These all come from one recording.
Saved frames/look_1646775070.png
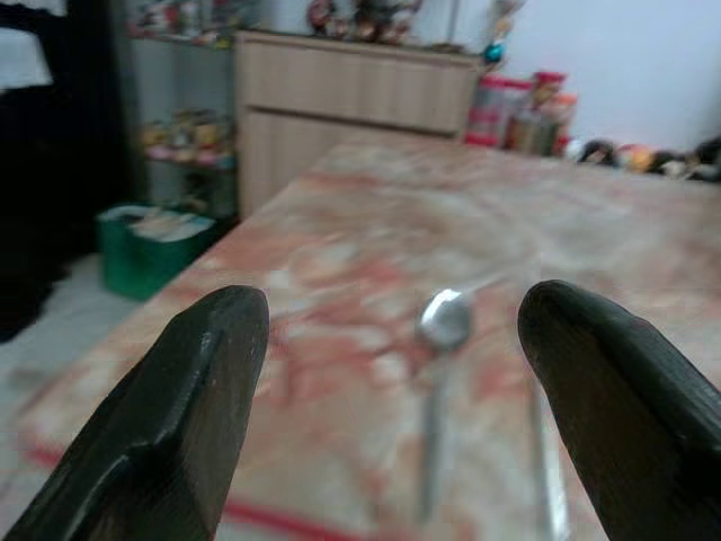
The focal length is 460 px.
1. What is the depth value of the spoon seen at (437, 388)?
28.3 cm.
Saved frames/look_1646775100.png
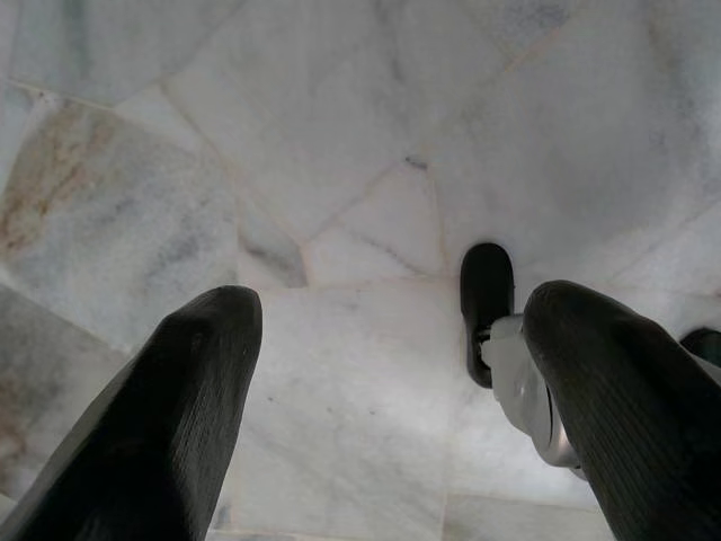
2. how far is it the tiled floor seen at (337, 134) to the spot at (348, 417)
41.6 cm.
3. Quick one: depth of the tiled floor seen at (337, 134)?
65.2 cm.
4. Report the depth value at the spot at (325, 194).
66.0 cm.
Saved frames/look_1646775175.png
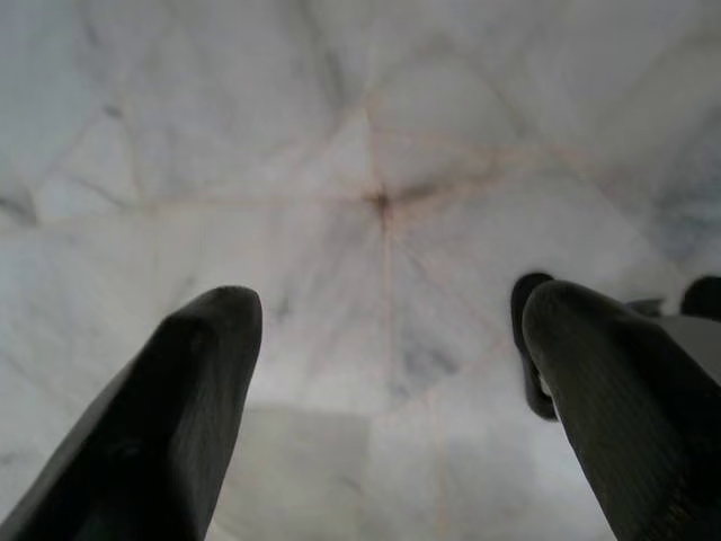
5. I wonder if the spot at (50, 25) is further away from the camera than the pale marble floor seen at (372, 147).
Yes.
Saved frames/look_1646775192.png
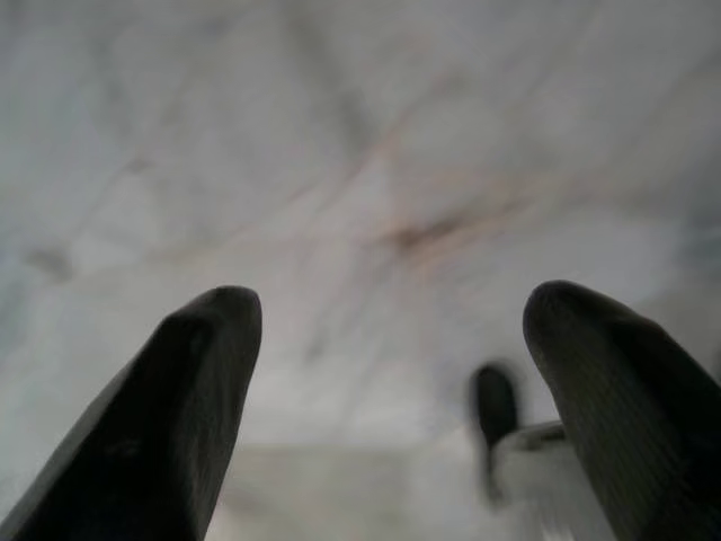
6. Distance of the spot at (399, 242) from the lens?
68.6 cm.
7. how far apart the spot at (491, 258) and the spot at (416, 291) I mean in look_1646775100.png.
11.5 cm.
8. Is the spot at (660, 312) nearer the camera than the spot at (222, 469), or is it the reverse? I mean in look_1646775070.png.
The spot at (222, 469).
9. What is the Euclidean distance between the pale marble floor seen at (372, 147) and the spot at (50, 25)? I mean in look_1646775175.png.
69.7 cm.
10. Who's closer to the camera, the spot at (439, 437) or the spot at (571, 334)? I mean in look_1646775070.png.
The spot at (571, 334).
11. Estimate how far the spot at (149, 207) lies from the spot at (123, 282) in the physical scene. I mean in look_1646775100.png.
12.4 cm.
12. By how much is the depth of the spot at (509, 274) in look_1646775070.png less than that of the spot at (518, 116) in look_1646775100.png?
19.1 cm.
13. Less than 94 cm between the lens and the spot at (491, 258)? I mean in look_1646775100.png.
Yes.
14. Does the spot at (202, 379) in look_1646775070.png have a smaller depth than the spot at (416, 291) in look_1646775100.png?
Yes.
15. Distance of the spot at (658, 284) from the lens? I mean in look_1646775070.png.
45.2 cm.
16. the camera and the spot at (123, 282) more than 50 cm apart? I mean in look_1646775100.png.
Yes.
